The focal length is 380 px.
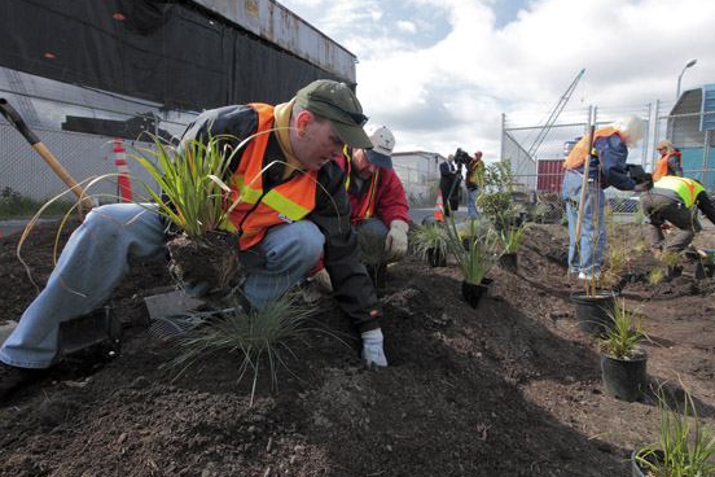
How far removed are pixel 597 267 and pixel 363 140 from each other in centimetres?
356

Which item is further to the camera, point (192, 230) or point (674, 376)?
point (674, 376)

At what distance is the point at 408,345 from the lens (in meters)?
2.03

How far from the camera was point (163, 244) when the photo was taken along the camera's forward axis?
1.75 m

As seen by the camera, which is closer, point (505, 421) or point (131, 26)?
point (505, 421)

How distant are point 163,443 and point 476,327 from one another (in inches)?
76.8

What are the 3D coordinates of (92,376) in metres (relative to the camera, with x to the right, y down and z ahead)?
(-0.93, 0.49, 1.38)

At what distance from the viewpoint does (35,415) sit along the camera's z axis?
1158 millimetres

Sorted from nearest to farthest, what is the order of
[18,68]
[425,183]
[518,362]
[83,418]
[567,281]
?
[83,418] < [518,362] < [567,281] < [18,68] < [425,183]

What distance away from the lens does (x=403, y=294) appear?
8.44 ft

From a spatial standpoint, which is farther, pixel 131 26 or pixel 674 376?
pixel 131 26

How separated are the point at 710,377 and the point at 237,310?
278cm

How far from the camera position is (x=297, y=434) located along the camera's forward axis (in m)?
1.18

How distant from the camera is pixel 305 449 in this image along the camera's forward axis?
44.6 inches

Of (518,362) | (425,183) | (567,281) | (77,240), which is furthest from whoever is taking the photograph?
(425,183)

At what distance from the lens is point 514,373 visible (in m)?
2.14

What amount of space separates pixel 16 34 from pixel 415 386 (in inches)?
268

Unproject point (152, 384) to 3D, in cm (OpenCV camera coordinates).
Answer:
(-68, 48, 129)

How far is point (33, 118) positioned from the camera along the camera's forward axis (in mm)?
6115

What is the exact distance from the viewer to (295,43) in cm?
1066

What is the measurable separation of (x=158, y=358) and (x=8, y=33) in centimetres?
613

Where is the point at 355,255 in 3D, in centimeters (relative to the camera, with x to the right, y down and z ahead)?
(-1, 9, 189)

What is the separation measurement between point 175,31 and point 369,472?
27.3 ft
